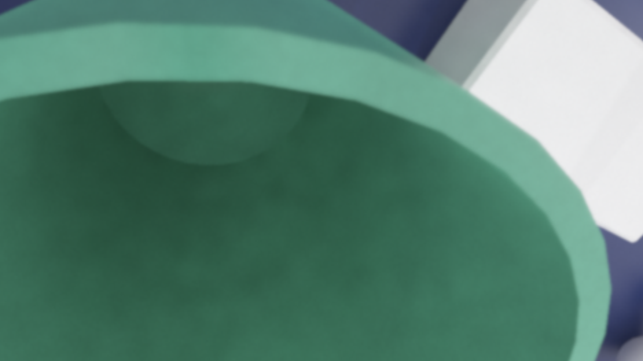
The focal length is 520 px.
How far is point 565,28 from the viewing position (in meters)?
0.11

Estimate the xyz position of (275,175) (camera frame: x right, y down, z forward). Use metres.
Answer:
(-0.011, -0.001, 0.125)

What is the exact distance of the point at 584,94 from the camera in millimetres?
118

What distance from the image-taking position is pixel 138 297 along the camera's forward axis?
0.10 m

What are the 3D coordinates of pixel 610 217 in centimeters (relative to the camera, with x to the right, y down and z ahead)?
(8.1, 1.0, 14.3)

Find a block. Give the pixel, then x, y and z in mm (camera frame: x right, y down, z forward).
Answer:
[585, 92], at (60, -20, 118)

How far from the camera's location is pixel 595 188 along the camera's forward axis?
5.34 inches

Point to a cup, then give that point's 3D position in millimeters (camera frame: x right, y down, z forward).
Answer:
(221, 228), at (-22, 11, 116)

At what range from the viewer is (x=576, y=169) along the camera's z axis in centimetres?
13.1

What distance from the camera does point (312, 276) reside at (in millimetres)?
100

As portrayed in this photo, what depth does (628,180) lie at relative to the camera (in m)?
0.14

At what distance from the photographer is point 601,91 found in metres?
0.12
